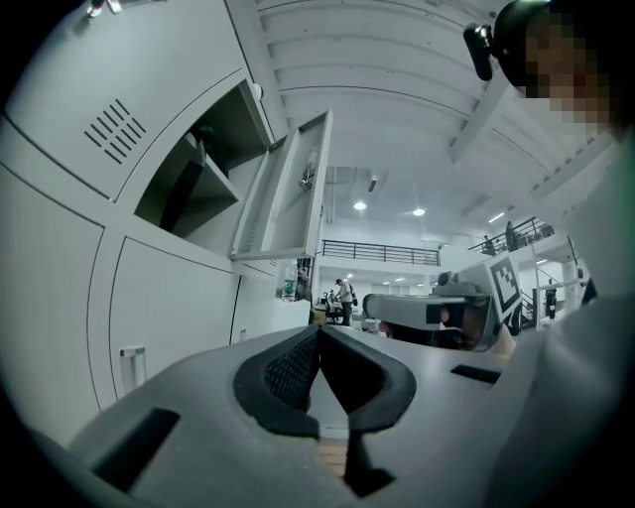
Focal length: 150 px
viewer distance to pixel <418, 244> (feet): 19.4
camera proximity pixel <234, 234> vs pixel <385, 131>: pixel <234, 234>
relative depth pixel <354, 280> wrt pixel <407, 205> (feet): 5.4
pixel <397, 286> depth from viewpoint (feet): 20.8
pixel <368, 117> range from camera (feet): 3.5
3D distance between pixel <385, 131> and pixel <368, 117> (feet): 0.7
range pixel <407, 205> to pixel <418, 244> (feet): 7.0
